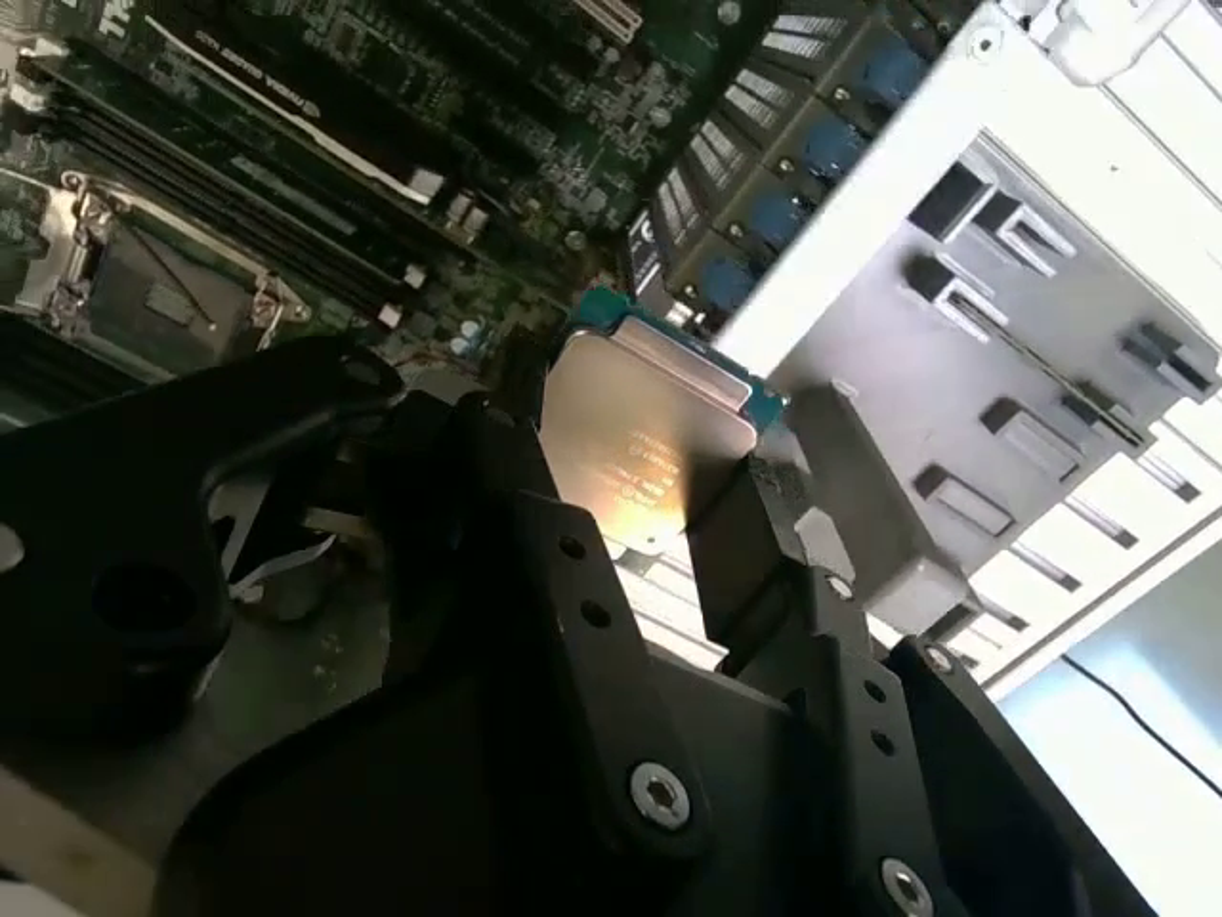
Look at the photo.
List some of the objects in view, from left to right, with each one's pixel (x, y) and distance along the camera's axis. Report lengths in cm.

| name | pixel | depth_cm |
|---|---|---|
| black RAM module | [356, 106] | 28.3 |
| green computer motherboard | [424, 180] | 23.5 |

